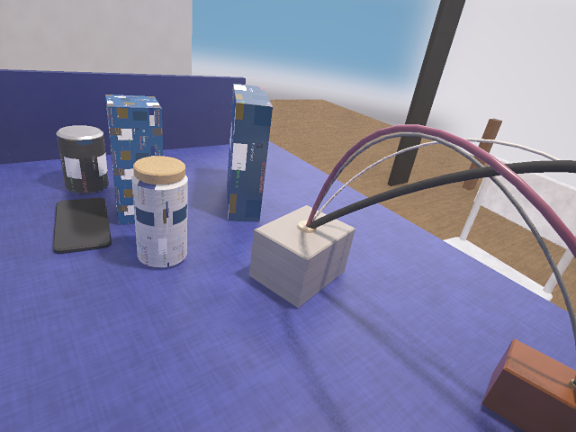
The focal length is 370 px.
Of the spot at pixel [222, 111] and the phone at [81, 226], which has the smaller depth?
phone at [81, 226]

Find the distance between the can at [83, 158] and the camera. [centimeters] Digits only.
64.4

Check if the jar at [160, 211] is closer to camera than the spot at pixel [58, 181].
Yes.

